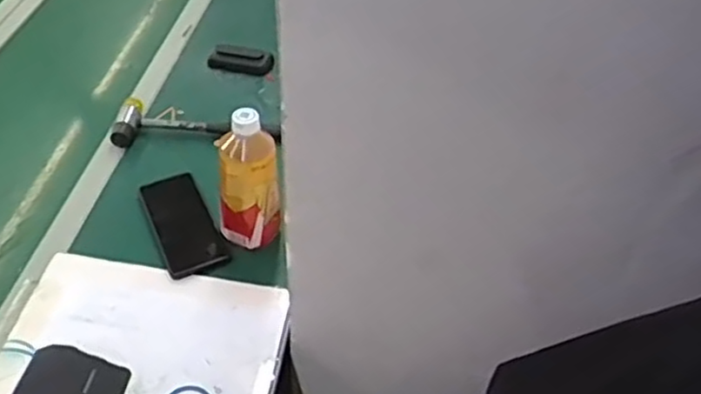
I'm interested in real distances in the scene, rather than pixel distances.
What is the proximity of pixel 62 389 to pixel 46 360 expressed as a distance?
44 mm

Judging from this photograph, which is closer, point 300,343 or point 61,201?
point 300,343

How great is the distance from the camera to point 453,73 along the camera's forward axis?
0.552 meters

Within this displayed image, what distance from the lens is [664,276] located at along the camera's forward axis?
0.621 meters

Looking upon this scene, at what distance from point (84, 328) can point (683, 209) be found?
600 millimetres

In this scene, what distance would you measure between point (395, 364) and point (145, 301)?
292 mm

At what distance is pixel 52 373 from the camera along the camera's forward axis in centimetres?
71.3

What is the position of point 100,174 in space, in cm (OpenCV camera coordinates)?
(-35.0, -3.1, 92.0)

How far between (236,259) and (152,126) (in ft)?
0.944

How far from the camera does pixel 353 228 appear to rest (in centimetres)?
69.9

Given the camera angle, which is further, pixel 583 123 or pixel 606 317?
pixel 606 317

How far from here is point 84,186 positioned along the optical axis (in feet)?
2.969

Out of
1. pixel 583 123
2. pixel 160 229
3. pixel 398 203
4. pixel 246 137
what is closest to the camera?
pixel 583 123

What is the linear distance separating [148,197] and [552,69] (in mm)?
565

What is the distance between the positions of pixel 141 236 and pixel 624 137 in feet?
1.852

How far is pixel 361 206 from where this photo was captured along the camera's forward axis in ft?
2.243

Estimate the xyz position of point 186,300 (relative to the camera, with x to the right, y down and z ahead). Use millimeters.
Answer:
(-192, 122, 789)

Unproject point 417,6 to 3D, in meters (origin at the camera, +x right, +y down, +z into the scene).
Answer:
(0.049, -0.143, 0.519)

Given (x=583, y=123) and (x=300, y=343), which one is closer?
(x=583, y=123)

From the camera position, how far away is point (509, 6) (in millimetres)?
471

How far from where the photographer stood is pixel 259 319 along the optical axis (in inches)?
30.75

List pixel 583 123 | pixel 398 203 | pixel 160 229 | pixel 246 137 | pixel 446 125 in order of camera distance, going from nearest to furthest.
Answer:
1. pixel 583 123
2. pixel 446 125
3. pixel 398 203
4. pixel 246 137
5. pixel 160 229

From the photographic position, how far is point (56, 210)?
2.894ft
